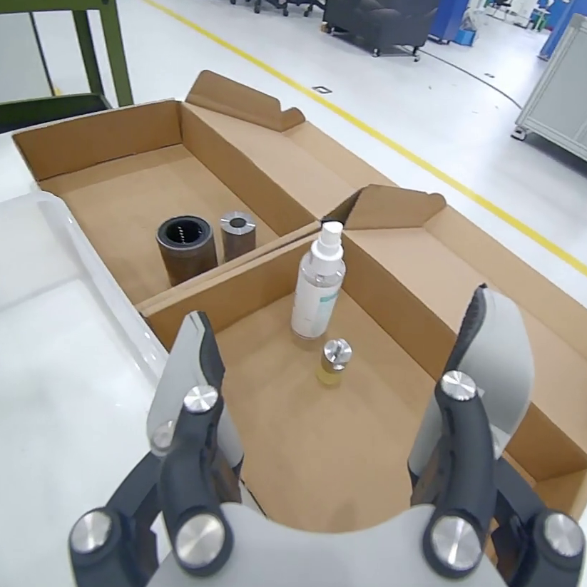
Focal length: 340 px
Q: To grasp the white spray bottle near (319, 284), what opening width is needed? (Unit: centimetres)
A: 3.9 cm
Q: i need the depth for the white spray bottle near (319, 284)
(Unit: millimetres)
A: 292 mm
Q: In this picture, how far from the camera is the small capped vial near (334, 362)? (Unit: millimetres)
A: 303 mm
